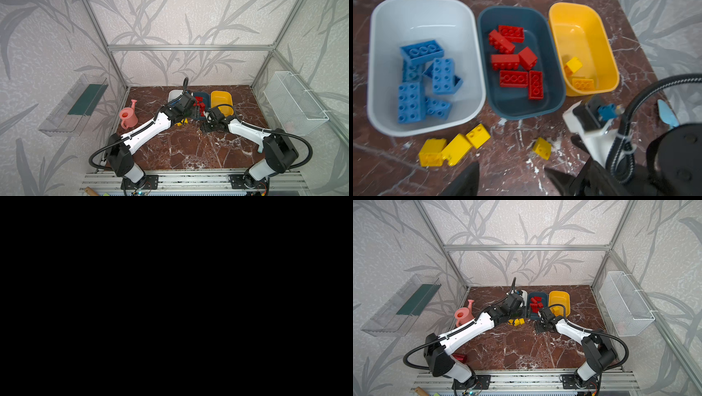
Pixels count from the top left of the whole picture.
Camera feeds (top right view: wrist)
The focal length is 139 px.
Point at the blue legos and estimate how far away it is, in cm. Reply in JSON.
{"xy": [442, 75], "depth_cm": 25.7}
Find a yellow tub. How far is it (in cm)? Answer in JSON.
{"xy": [612, 58], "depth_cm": 37.3}
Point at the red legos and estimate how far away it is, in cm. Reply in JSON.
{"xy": [513, 78], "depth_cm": 32.4}
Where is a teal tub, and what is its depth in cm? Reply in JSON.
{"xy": [523, 116], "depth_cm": 25.8}
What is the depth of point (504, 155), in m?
0.29
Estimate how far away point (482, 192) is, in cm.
26.1
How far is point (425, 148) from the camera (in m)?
0.24
